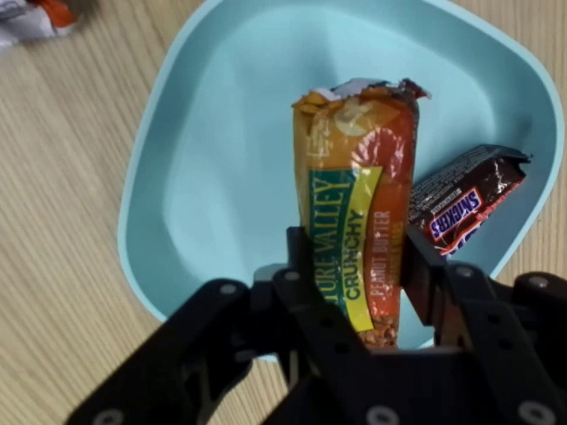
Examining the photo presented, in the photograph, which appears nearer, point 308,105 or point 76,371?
point 308,105

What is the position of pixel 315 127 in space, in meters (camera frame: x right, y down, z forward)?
(0.010, -0.026, 0.130)

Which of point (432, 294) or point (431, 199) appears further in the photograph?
point (431, 199)

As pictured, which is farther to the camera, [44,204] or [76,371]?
[76,371]

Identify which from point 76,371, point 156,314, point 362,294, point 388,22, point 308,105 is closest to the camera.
point 308,105

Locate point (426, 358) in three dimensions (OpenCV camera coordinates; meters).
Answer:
(0.030, 0.031, 0.093)

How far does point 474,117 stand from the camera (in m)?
0.214

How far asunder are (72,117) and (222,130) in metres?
0.068

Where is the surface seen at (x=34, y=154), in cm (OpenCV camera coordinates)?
(-11.6, -2.7, 19.8)

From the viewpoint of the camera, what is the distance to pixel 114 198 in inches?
8.39

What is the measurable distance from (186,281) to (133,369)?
14.3cm

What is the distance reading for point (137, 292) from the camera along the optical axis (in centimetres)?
20.3

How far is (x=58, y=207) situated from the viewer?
0.694ft

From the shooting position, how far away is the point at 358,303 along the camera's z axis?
15.8cm

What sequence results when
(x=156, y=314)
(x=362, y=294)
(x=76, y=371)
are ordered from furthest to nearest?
(x=76, y=371), (x=156, y=314), (x=362, y=294)

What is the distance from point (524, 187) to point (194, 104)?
163mm

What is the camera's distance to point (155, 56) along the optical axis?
0.609 ft

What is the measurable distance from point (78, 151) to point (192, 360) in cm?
14.2

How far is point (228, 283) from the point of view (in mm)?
122

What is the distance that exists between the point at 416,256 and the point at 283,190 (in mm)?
90

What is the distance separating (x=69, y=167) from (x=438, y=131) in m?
0.180

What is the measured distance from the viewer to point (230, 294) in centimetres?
11.5

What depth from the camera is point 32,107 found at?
0.189m
